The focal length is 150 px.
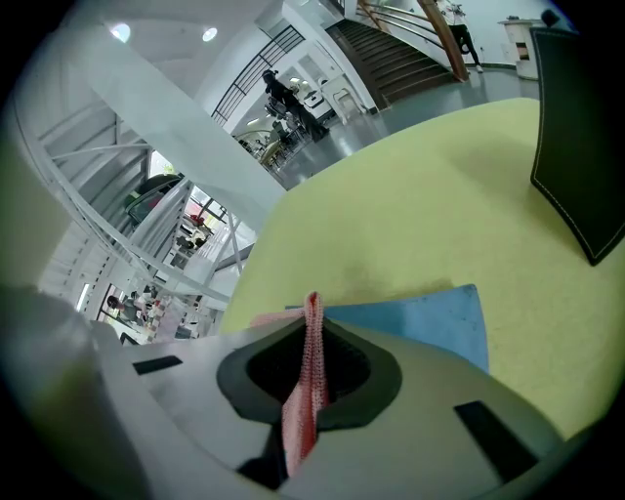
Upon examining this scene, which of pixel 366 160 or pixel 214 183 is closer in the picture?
pixel 366 160

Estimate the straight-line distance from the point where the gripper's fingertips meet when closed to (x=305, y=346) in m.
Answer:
0.023

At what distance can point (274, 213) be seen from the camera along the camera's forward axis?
32.4 cm

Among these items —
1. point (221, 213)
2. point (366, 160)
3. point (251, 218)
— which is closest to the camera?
point (366, 160)

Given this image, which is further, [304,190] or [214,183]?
[214,183]

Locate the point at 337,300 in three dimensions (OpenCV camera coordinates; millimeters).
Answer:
(19, 45, 117)

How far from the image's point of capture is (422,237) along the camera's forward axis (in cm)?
9.7

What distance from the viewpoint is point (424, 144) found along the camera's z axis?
0.140 meters

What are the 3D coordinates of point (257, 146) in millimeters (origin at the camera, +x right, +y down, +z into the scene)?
(-1868, -3263, 4205)

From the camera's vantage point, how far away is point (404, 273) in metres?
0.094

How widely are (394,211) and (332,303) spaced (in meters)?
0.100

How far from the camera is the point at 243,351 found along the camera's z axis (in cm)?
6.1

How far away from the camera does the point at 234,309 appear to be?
0.696 ft

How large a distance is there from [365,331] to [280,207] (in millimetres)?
297

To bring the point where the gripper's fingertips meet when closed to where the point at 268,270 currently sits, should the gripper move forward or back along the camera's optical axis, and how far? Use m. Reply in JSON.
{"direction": "forward", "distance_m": 0.103}

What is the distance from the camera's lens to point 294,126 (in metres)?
3.939

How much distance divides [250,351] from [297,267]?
115mm

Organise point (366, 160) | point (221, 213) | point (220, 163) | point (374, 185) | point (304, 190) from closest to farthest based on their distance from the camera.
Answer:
point (374, 185), point (366, 160), point (304, 190), point (220, 163), point (221, 213)

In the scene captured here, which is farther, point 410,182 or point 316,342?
point 410,182

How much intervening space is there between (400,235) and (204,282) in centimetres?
81.3

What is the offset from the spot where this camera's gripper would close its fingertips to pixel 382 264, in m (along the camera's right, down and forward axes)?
(0.060, -0.038, 0.003)

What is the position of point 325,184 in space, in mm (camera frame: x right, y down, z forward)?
(20, -105, 242)

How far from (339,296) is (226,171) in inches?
30.81

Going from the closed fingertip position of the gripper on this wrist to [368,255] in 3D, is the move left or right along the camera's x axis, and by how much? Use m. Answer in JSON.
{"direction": "right", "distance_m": 0.053}

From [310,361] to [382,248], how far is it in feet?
0.328

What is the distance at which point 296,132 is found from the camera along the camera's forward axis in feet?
13.045

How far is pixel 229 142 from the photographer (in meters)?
0.614
